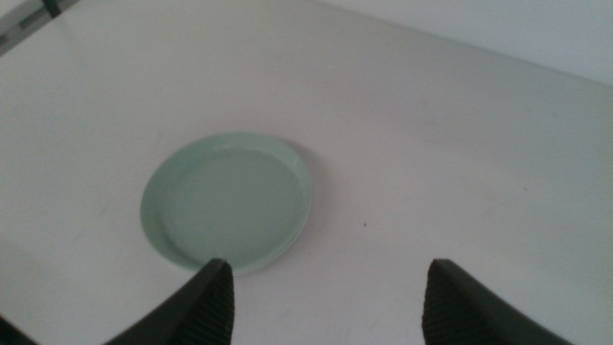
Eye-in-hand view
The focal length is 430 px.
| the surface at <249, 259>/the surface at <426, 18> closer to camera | The surface at <249, 259>. |
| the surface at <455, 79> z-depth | 59 centimetres. |
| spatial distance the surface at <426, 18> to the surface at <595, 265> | 40 centimetres. |
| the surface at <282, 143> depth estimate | 52 centimetres. |
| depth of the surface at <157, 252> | 44 centimetres. |
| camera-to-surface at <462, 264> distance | 43 centimetres. |
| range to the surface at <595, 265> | 42 centimetres. |
